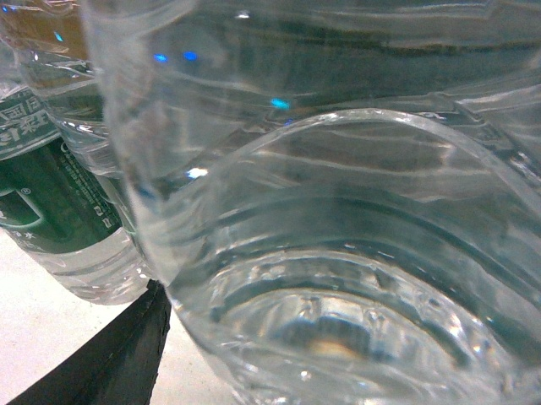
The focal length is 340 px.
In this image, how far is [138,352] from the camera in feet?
0.26

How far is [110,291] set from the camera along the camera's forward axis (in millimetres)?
187

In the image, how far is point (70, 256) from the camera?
0.505ft

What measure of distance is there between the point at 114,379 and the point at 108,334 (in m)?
0.01

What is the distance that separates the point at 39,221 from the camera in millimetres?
135

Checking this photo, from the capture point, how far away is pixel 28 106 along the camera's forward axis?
0.11m

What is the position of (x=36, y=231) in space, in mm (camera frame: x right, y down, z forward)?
(-100, 9, 139)

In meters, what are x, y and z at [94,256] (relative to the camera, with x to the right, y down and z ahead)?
(-0.087, 0.023, 0.160)

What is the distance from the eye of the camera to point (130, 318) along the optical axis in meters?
0.08

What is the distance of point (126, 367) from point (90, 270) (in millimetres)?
111

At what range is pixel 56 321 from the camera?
0.652 feet

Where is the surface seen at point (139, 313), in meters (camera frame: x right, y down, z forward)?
(-0.034, 0.026, 0.083)

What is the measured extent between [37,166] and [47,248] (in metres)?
0.04

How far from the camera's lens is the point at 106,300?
196 millimetres

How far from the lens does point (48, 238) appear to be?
0.14 meters

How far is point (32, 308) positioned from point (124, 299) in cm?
6.0
